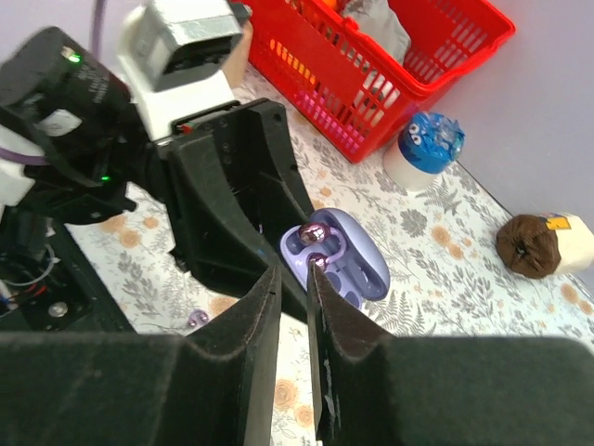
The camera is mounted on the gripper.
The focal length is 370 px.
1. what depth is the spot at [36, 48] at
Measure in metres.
Depth: 0.203 metres.
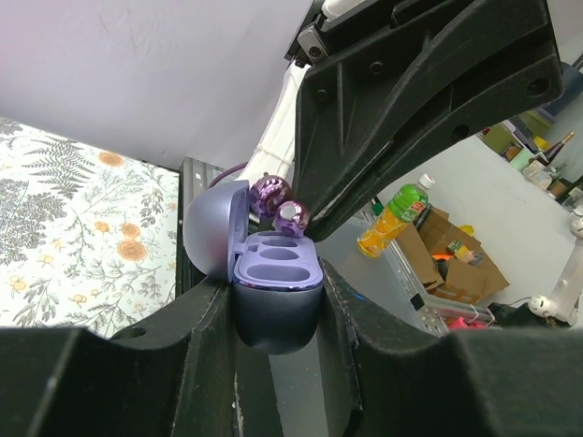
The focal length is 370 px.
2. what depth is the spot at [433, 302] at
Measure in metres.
Depth: 0.806 metres.
